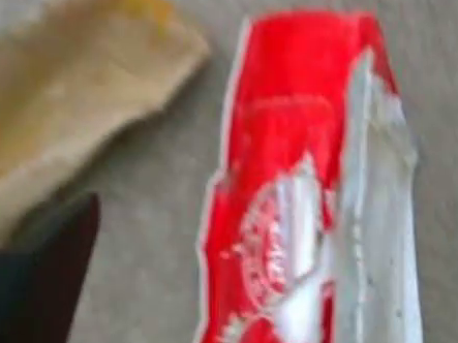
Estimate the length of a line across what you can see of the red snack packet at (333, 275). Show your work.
Actual size ~ 8.7 cm
Opposite edges: (201, 254), (419, 290)
Size in pixels = sqrt((419 - 201)**2 + (290 - 254)**2) = 221 px
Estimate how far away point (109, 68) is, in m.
0.225
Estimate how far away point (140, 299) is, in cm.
22.6
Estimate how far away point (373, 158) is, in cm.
16.4
